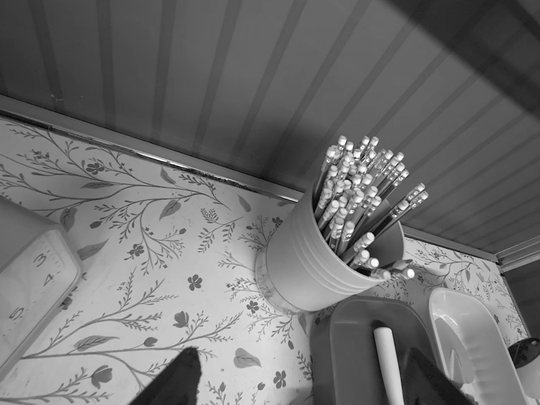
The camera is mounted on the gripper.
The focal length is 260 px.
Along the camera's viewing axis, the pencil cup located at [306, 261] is 0.244 meters out.
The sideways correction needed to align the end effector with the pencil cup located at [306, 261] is 0.006 meters right.
